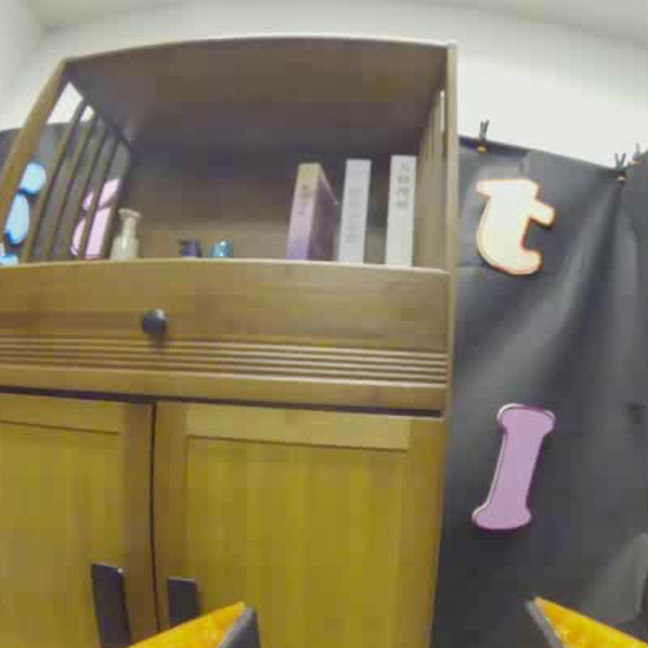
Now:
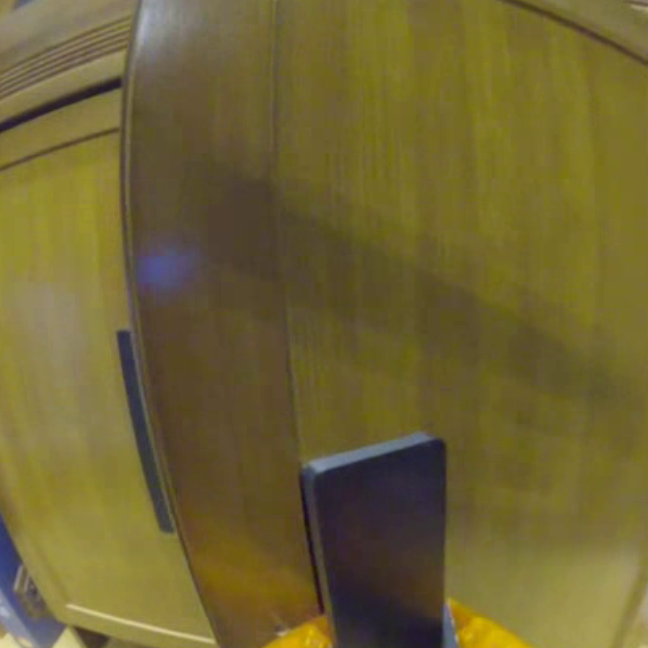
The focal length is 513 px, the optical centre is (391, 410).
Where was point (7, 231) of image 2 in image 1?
[11, 466]
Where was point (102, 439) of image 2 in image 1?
[68, 609]
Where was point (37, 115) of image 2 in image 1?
[36, 392]
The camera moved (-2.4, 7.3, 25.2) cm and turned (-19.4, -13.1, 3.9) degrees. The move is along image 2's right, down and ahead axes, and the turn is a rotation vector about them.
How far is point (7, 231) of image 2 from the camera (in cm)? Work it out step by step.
Match in image 1: (11, 466)
Lens distortion: too large to triangulate
Depth ≈ 26.8 cm
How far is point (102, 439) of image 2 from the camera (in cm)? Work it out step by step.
Match in image 1: (68, 609)
Lens distortion: too large to triangulate
Depth ≈ 32.4 cm
